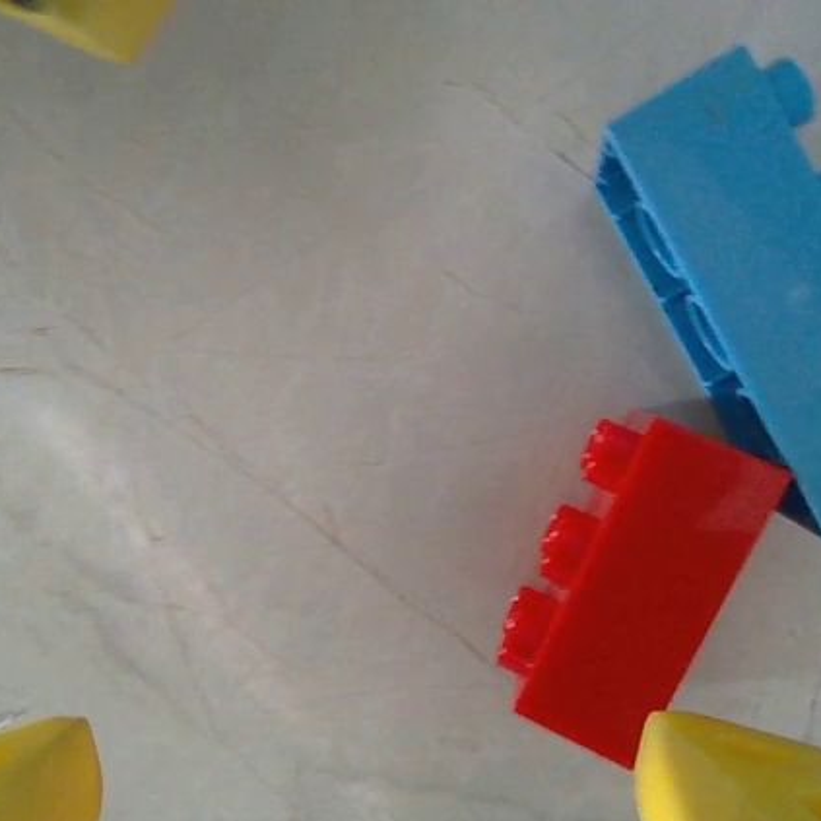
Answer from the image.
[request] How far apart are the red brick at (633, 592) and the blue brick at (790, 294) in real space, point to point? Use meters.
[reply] approximately 0.044m
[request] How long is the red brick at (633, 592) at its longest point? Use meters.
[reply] approximately 0.047m
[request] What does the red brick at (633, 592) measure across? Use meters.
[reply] approximately 0.025m
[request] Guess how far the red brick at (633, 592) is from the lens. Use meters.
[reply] approximately 0.106m
